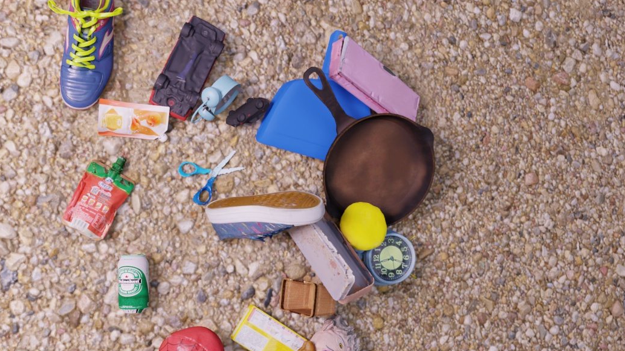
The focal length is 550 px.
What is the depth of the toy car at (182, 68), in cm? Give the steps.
Endpoints: (215, 26), (170, 115)
Real size ≈ 18.3 cm
Size in pixels = √((215 − 170)² + (115 − 26)²) = 100 px
Depth = focal length × real size / size in pixels = 550 × 18.3 / 100 = 100.7 cm
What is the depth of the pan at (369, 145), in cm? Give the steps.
Endpoints: (310, 67), (408, 215)
Real size ≈ 33.8 cm
Size in pixels = √((408 − 310)² + (215 − 67)²) = 178 px
Depth = focal length × real size / size in pixels = 550 × 33.8 / 178 = 104.4 cm
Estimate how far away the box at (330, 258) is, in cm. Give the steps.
Endpoints: (309, 224), (359, 297)
Real size ≈ 16.2 cm
Size in pixels = √((359 − 309)² + (297 − 224)²) = 88 px
Depth = focal length × real size / size in pixels = 550 × 16.2 / 88 = 101.2 cm
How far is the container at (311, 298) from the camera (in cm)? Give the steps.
Endpoints: (280, 294), (335, 303)
Real size ≈ 10.6 cm
Size in pixels = √((335 − 280)² + (303 − 294)²) = 56 px
Depth = focal length × real size / size in pixels = 550 × 10.6 / 56 = 104.1 cm
